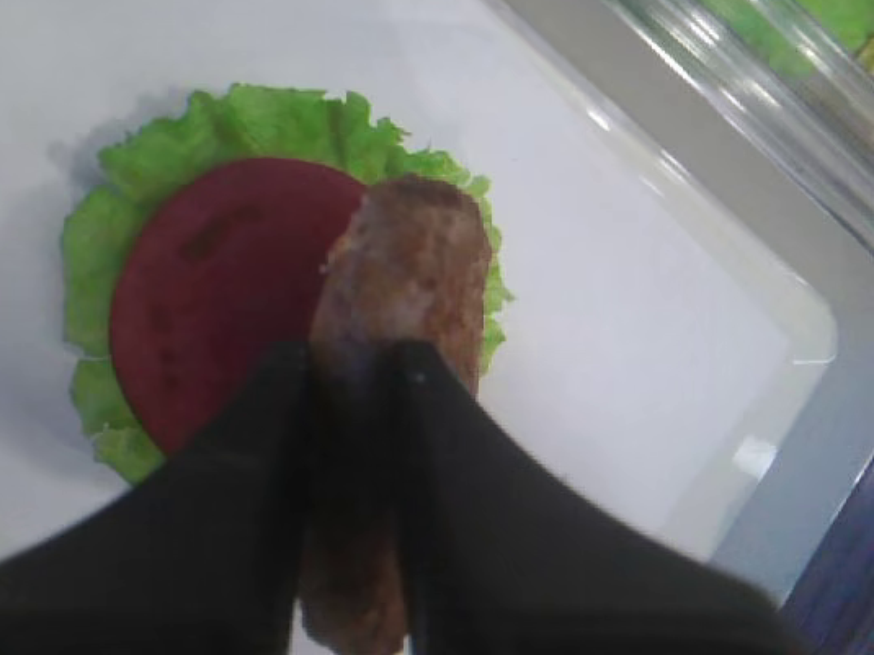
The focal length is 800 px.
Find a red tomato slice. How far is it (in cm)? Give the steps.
Pixel: (222, 286)
Opposite edges: (116, 373), (344, 175)
Size in pixels = √((344 − 116)² + (373 − 175)²) = 302 px
True size ≈ 7.4 cm
Distance = focal length × true size / size in pixels = 800 × 7.4 / 302 = 19.6 cm
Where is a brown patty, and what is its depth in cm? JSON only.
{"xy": [391, 314], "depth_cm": 11.6}
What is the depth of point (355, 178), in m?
0.211
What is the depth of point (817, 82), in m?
0.210
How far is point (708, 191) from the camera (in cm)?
26.5
